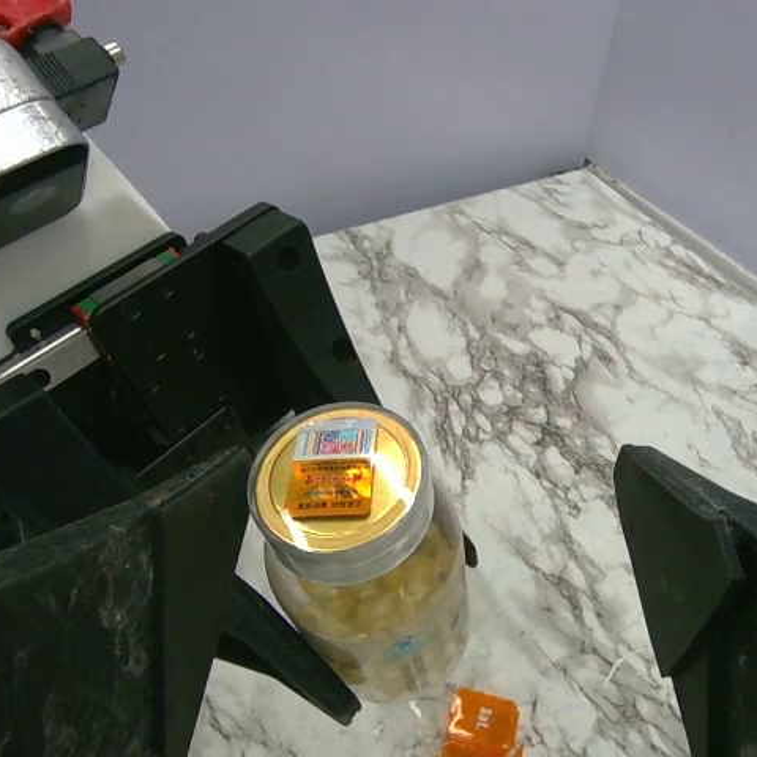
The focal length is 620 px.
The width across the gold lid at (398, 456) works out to 3.8 cm.
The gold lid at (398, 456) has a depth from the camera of 13.6 cm.
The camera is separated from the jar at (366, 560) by 12.7 cm.
